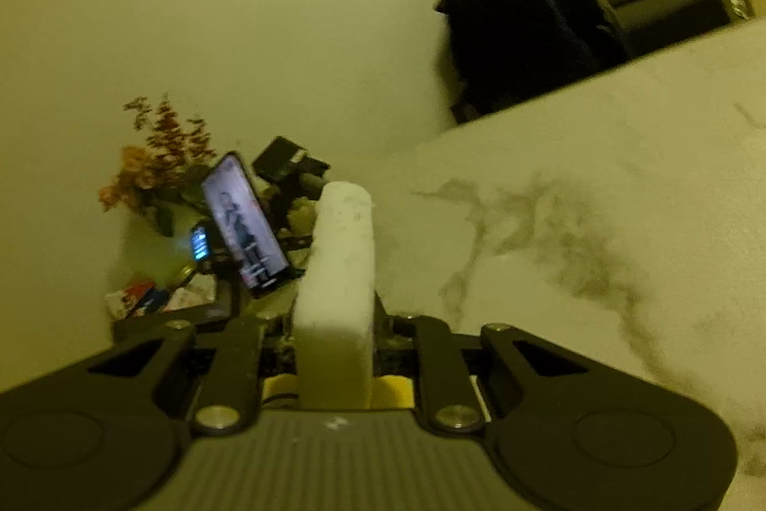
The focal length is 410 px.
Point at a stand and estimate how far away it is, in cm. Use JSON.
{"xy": [283, 159], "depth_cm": 67.2}
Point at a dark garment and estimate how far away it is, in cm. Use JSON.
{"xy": [520, 18], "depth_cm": 81.0}
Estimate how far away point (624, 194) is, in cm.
19.9
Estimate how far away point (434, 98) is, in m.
1.078
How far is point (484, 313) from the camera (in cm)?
23.0
